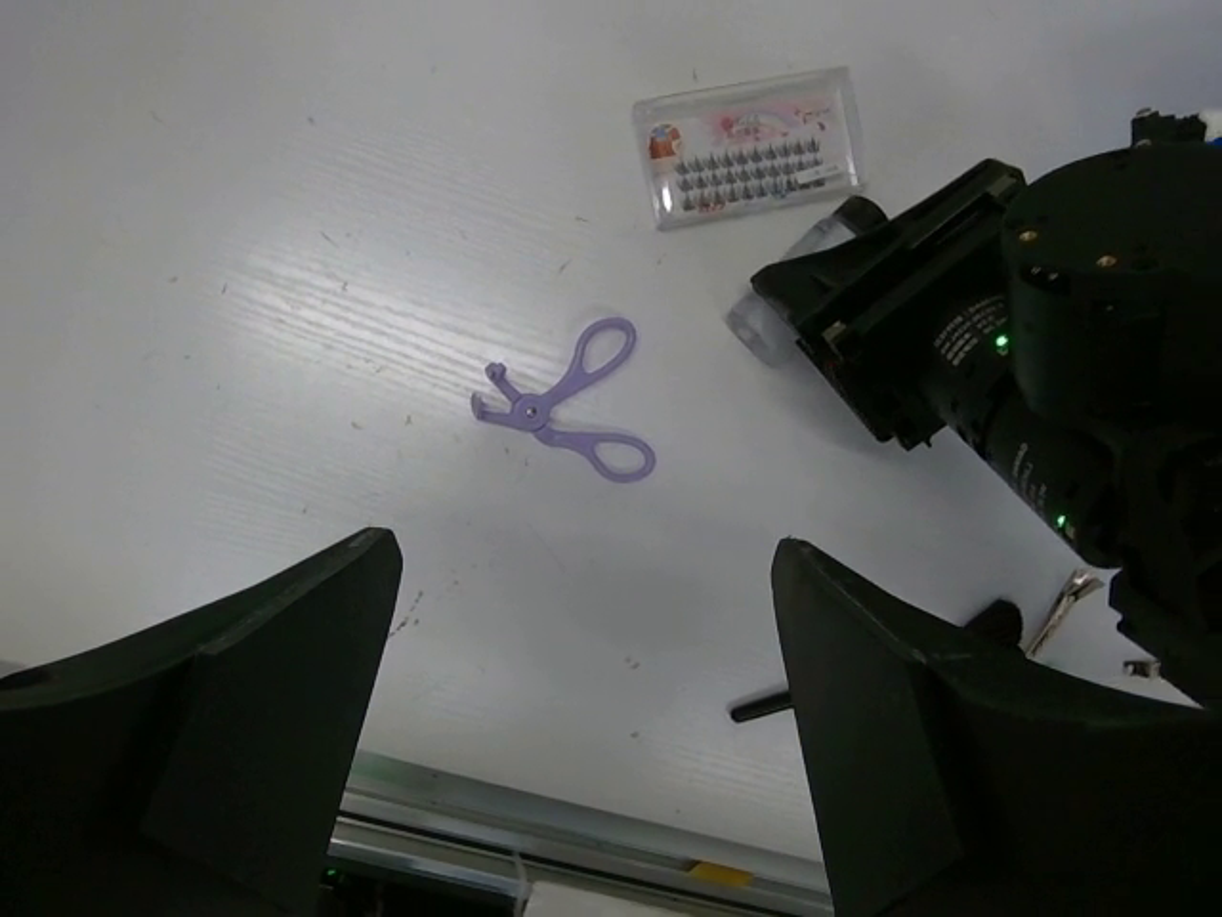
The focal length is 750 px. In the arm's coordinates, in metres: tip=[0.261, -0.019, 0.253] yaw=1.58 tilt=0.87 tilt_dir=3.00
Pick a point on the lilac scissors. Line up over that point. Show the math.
Lilac scissors: pixel (527, 415)
Going straight down, the gripper lands at: (524, 484)
Gap right in the picture ≈ 0.001 m
Gap up in the picture ≈ 0.035 m
Picture right, in the arm's axes = (cos(yaw), sin(yaw)) = (cos(1.58), sin(1.58)) = (-0.009, 1.000)
Picture up, in the arm's axes = (-sin(yaw), cos(yaw)) = (-1.000, -0.009)
Move = gap right × picture right + gap up × picture up = 0.001 × (-0.009, 1.000) + 0.035 × (-1.000, -0.009) = (-0.035, 0.001) m
Goal = tip + move = (0.261, -0.019) + (-0.035, 0.001) = (0.226, -0.018) m
Distance to move = √((-0.035)² + 0.001²) = 0.035 m
Lined up already (within 0.02 m)? 0.035 ≥ 0.02, so no
